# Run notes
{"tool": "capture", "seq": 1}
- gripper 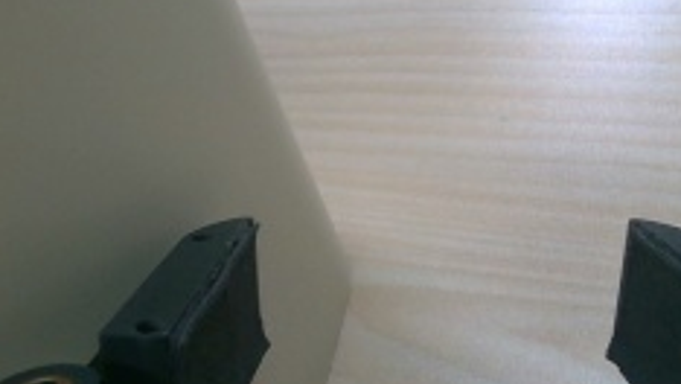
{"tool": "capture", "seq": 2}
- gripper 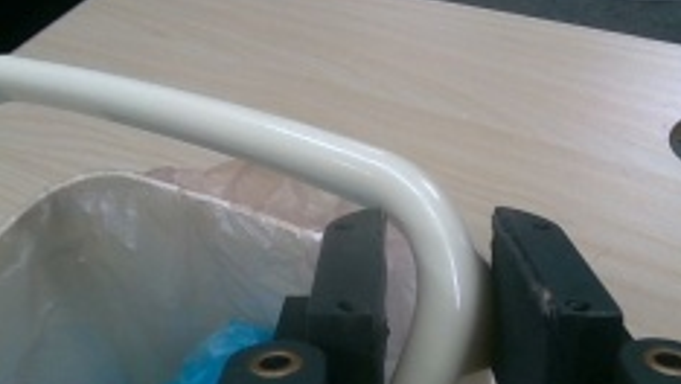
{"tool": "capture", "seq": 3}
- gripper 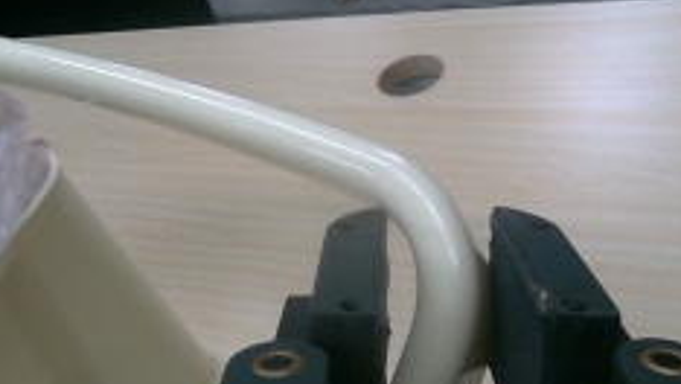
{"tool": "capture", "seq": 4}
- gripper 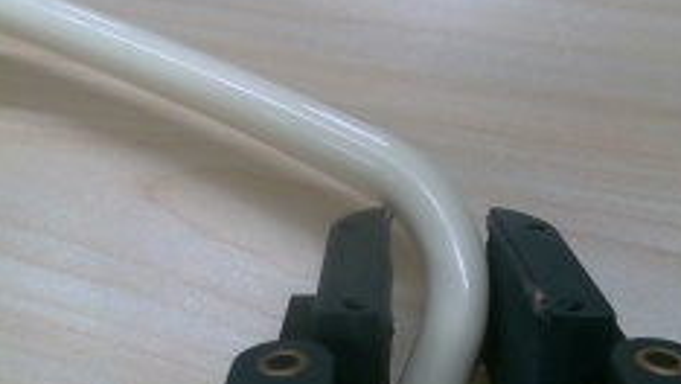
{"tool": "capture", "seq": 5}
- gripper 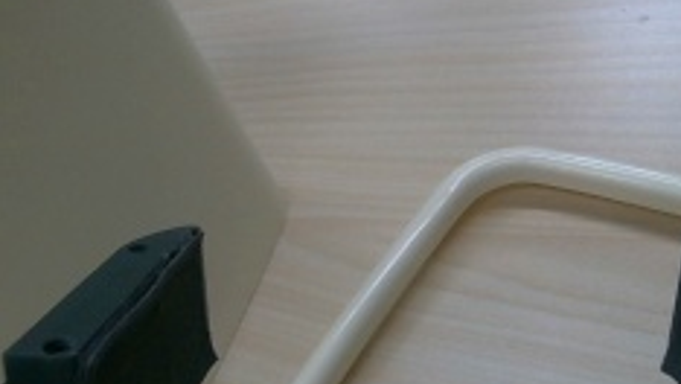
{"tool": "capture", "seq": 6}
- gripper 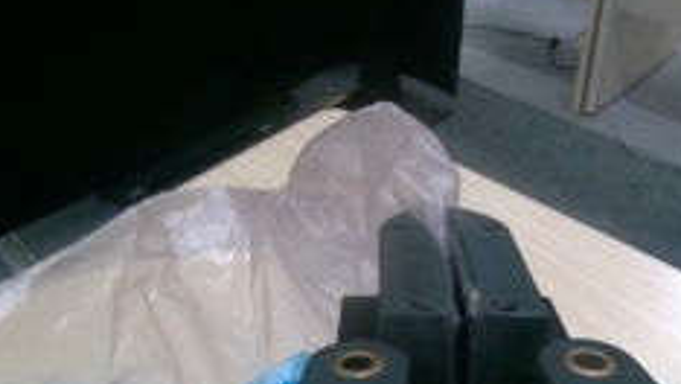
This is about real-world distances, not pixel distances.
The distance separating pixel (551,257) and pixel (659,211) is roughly 114.7 centimeters.
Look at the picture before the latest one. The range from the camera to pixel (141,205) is 18.2 centimeters.
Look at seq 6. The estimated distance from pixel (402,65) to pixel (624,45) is 65.7 centimeters.
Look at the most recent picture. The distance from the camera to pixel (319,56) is 156.4 centimeters.
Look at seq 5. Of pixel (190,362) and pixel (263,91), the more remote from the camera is pixel (263,91).
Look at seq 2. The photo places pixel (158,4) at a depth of 57.8 centimeters.
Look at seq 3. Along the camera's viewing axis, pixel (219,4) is 221.6 centimeters out.
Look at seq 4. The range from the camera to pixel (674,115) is 13.2 centimeters.
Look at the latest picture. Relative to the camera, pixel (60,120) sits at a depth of 113.7 centimeters.
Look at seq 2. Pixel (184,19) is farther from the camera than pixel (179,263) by 34.7 centimeters.
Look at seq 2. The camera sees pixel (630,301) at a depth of 29.1 centimeters.
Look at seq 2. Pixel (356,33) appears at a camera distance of 48.8 centimeters.
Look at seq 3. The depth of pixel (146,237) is 42.9 centimeters.
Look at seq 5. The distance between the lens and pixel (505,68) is 25.7 centimeters.
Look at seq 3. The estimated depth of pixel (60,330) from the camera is 24.0 centimeters.
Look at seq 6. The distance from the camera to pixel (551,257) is 50.9 centimeters.
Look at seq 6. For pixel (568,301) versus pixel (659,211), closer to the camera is pixel (568,301).
